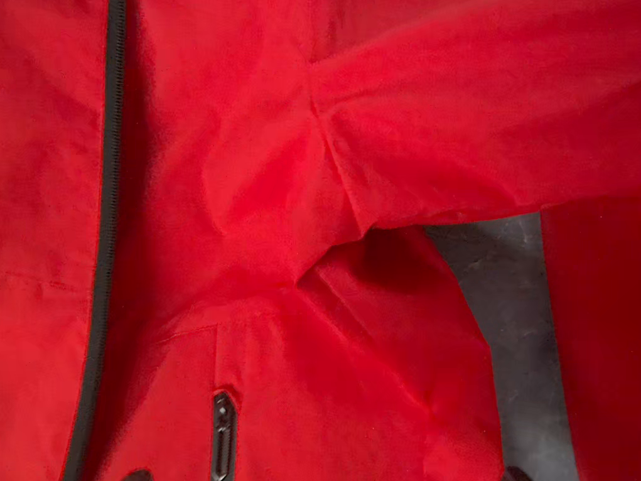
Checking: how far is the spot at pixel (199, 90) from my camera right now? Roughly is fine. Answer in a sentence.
That's 21 cm.
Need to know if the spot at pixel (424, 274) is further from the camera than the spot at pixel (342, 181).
Yes
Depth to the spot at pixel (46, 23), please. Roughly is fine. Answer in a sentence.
The spot at pixel (46, 23) sits about 21 cm away.
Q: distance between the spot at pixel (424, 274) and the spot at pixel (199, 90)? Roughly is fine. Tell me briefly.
Around 13 cm, point to point.
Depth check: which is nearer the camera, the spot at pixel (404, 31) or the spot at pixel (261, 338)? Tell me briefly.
The spot at pixel (404, 31), it seems.
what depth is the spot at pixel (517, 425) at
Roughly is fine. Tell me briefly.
Around 18 cm.
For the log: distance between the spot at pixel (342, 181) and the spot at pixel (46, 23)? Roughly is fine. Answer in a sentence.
It's about 17 cm.
